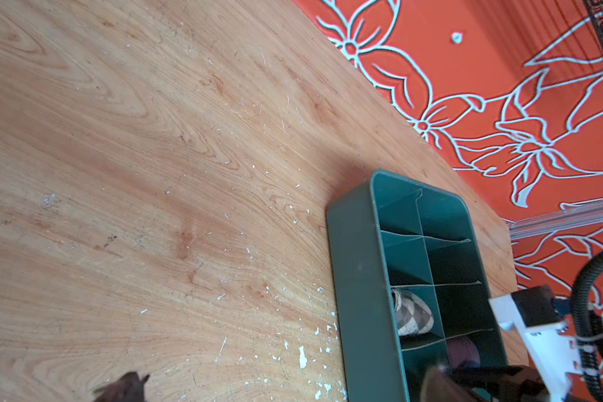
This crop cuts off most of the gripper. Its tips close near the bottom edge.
### How far in front of the tool tip does the beige argyle sock at (413, 317) sit along the gripper's pointing direction, ignoring sideways offset?
(A) 108 millimetres
(B) 177 millimetres
(B)

### How far in front of the tool tip does the green divided tray at (361, 288) sit along the gripper's pointing direction, ignoring sideways offset?
(A) 131 millimetres
(B) 264 millimetres
(C) 186 millimetres
(C)

### How far must the arm move sideways so the gripper is aligned with the beige argyle sock at (413, 317)?
(A) 154 millimetres right
(B) 154 millimetres left
(A)

### Is the green divided tray at (361, 288) found on the right side of the jaws from the camera's view?
(A) Yes
(B) No
(A)

